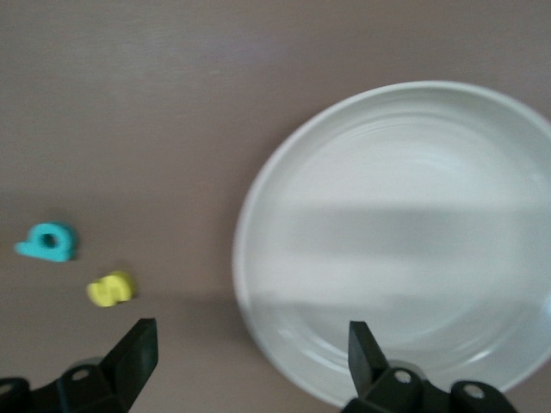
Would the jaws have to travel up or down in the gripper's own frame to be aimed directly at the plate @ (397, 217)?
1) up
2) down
1
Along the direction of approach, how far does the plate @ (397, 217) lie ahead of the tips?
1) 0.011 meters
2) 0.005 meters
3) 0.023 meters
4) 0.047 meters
4
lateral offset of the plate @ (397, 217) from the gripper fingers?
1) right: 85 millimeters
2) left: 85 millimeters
1
